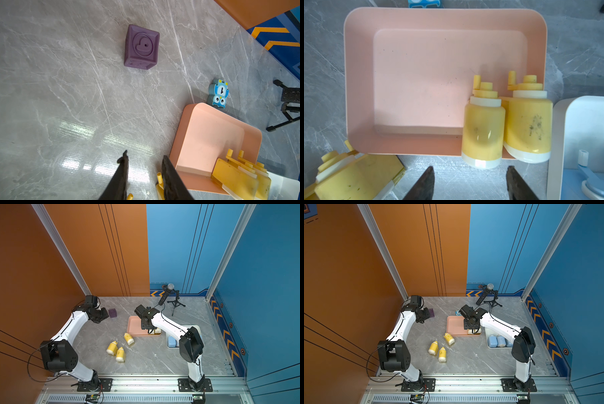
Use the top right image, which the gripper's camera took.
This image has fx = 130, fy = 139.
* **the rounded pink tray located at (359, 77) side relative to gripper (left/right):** Left.
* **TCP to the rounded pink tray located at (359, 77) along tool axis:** 12 centimetres.
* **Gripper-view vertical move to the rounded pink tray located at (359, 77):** Up.
